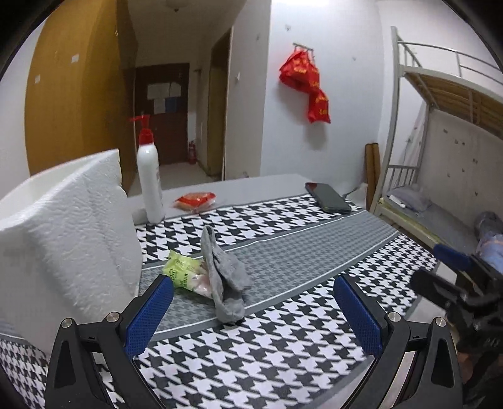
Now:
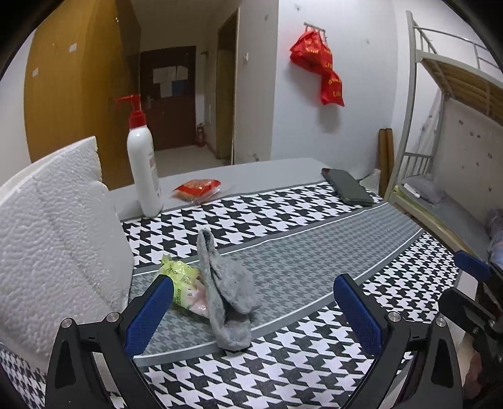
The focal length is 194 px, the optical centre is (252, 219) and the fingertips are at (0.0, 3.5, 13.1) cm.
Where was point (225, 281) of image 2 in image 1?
[223, 263]
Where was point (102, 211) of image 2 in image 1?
[124, 210]
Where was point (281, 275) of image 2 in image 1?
[268, 267]
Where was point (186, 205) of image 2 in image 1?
[186, 214]
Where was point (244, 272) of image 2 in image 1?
[237, 262]
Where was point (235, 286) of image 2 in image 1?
[231, 268]
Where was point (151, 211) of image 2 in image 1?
[155, 218]
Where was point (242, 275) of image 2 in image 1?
[236, 263]
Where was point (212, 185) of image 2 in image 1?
[209, 197]
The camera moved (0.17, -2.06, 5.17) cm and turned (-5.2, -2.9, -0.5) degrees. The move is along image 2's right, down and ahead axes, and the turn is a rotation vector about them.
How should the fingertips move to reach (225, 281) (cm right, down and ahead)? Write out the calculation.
In image 1: (223, 263)
Lens distortion: small
With the camera's turn undone = (223, 263) rotated by (5.2, 2.9, 0.5) degrees = (233, 244)
Disparity in y = 244 - 281 = -37 px
Pixels from centre = 244 - 219 = 25 px
Depth = (focal length * move down - pixels from centre * move ahead) / disparity = (194 * (-2.06) - 25 * 5.17) / (-37) = (-399.64 - 129.25) / (-37) = -528.89 / (-37) = 14.3 cm
Right of the camera: about -2.1 cm
Down from the camera: about 4.8 cm
Offset = (right, down, depth) - fingertips = (-2.1, 4.8, 14.3) - (0.0, 3.5, 13.1) = (-2.1, 1.3, 1.2) cm
Between the fingers? maybe
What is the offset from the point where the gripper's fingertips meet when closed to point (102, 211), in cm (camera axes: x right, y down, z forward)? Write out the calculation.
In image 1: (124, 210)
Lens distortion: too large to triangulate
Depth: about 14.3 cm
Right of the camera: about -14.3 cm
Down from the camera: about -0.7 cm
Offset = (right, down, depth) - fingertips = (-14.3, -0.7, 14.3) - (0.0, 3.5, 13.1) = (-14.3, -4.2, 1.2) cm
Between the fingers? no
